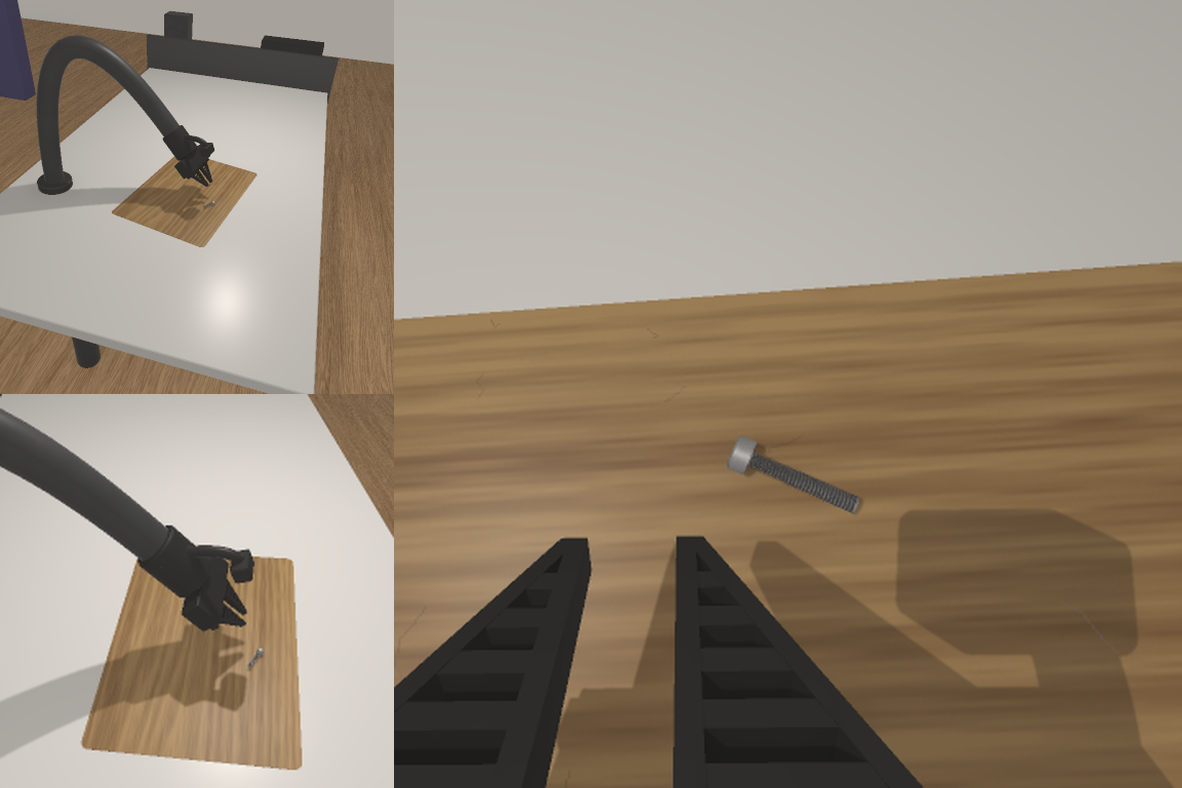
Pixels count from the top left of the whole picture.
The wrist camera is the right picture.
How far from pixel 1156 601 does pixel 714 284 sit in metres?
0.138

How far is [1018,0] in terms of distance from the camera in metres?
0.214

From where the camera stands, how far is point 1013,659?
133 millimetres

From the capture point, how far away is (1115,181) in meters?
0.189

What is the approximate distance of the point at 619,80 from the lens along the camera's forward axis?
0.579ft

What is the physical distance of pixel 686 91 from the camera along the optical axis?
179 mm

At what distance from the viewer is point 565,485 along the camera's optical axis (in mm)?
126

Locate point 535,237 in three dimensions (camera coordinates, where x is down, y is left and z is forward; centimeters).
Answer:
(-5.2, 8.4, 15.0)

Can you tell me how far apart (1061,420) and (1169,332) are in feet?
0.145

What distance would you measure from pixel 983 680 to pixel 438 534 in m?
0.141

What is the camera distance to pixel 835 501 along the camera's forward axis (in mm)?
132

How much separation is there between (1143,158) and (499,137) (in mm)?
218

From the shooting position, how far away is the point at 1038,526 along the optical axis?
0.476ft

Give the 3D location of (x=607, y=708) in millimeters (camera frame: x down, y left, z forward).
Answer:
(75, 44, 112)
